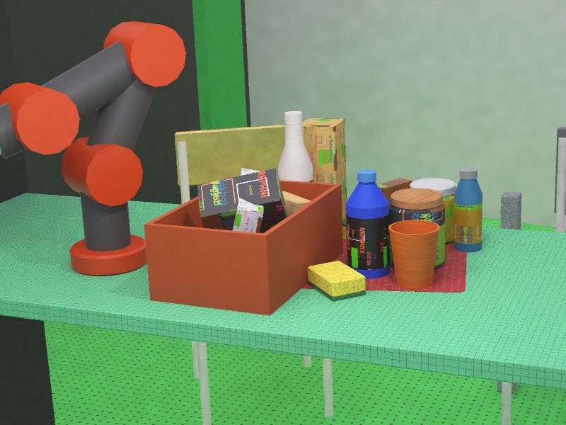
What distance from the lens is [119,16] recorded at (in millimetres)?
4931

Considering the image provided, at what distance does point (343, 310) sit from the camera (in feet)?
4.766

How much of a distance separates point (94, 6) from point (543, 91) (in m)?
2.178

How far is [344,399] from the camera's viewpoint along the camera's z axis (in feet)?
10.602

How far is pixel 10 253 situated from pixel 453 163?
3.658m

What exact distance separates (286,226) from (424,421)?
1758 millimetres

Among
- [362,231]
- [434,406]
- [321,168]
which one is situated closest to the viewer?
[362,231]

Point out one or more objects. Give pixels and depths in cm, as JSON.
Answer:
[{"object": "cup", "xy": [414, 252], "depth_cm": 149.8}, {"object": "bottle", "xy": [468, 212], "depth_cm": 166.2}]

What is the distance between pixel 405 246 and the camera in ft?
4.915

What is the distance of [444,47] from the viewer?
5.030m

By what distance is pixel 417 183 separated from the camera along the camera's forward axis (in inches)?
68.23

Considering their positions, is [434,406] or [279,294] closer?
[279,294]

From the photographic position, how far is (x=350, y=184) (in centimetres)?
557.3

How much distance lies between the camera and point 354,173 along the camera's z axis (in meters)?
5.541

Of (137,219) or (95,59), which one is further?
(137,219)

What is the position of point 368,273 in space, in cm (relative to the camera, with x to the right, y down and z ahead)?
(13.4, 9.5, 157.4)

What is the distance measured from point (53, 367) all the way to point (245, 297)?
89.90 inches

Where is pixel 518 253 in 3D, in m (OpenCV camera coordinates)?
(0.391, 0.068, 1.668)
